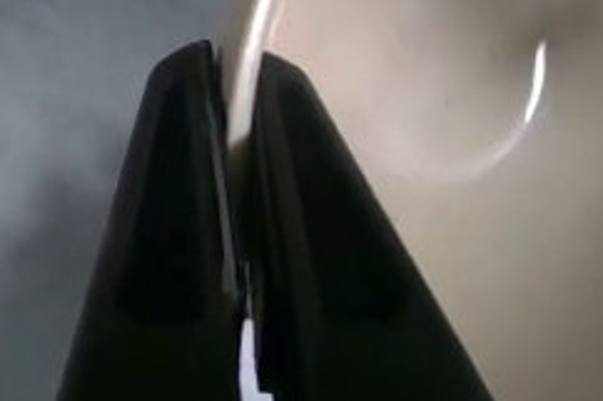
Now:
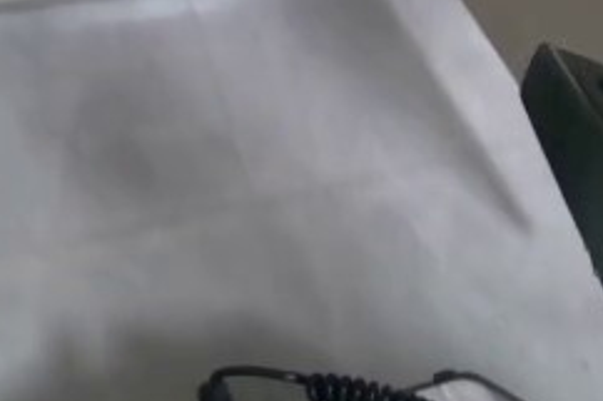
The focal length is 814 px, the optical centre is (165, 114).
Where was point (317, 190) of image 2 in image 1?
hidden
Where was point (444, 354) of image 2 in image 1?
hidden
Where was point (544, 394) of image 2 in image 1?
out of view
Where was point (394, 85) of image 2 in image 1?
out of view
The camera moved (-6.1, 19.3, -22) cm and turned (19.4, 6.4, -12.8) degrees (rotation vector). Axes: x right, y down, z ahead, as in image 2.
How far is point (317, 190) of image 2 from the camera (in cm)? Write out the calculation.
Match in image 1: hidden, so can't triangulate
Depth by eye: about 92.8 cm
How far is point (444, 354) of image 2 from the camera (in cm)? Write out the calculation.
Match in image 1: hidden, so can't triangulate
Depth by eye: about 88.3 cm
